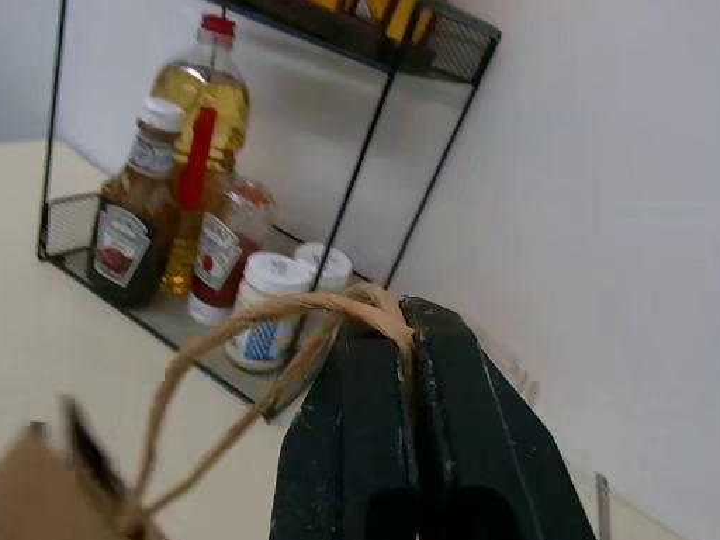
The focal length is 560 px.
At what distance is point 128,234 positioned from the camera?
0.499m

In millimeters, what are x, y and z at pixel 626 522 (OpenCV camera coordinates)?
(252, 239, 532)

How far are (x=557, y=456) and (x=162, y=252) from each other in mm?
500

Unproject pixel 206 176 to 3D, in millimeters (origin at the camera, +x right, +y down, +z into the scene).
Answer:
(-146, -89, 521)

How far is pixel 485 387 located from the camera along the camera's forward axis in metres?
0.070

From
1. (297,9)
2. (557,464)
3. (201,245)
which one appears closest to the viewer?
(557,464)

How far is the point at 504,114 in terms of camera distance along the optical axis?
0.517m

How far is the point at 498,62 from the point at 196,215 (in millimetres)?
317

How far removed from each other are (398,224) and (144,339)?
273 millimetres

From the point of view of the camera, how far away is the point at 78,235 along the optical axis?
58.4 centimetres

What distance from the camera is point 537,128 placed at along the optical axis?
508mm

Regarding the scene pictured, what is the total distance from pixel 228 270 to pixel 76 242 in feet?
0.636

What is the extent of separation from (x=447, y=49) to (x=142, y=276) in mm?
341

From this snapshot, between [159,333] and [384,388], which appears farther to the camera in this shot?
[159,333]

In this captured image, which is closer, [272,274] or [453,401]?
[453,401]

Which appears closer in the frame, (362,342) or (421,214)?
(362,342)

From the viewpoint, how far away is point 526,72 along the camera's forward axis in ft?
1.643

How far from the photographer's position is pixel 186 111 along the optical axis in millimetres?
491

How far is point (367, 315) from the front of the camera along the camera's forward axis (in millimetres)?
81

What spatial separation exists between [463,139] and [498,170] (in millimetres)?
45

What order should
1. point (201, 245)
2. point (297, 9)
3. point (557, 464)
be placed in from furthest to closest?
point (201, 245)
point (297, 9)
point (557, 464)

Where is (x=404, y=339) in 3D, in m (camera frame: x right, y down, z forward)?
(0.006, 0.010, 0.077)

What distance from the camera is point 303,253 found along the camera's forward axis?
520mm
